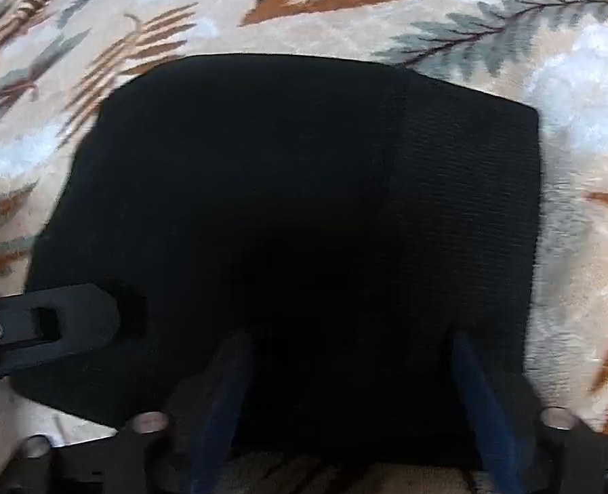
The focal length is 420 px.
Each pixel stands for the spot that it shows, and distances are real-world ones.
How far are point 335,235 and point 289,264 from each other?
0.02m

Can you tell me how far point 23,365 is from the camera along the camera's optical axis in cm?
8.7

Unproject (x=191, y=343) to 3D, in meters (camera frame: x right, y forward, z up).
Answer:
(-0.036, 0.126, -0.030)

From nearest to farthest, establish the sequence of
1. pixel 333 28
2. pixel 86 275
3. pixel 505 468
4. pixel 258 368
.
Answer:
pixel 505 468 < pixel 258 368 < pixel 86 275 < pixel 333 28

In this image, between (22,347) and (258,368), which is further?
(258,368)

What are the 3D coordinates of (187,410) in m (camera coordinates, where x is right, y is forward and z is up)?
(-0.025, 0.083, -0.035)

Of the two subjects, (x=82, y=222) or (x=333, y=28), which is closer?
(x=82, y=222)

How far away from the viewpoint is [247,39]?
244 millimetres

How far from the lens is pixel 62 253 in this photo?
0.15m

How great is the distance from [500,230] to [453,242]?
1.6cm

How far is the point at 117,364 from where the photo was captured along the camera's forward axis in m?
0.13

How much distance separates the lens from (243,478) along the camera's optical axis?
137 mm

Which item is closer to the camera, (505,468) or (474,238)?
(505,468)

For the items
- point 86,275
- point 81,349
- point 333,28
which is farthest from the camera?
point 333,28

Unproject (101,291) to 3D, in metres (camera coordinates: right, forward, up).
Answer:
(-0.058, 0.110, -0.013)

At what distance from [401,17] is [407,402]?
0.22 metres

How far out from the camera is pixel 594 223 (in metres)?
0.12

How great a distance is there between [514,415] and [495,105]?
104mm

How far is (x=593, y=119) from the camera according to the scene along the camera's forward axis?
0.13 metres

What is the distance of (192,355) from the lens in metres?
0.12

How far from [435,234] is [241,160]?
69mm

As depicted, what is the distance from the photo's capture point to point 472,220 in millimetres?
119

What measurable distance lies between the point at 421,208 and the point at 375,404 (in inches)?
2.37
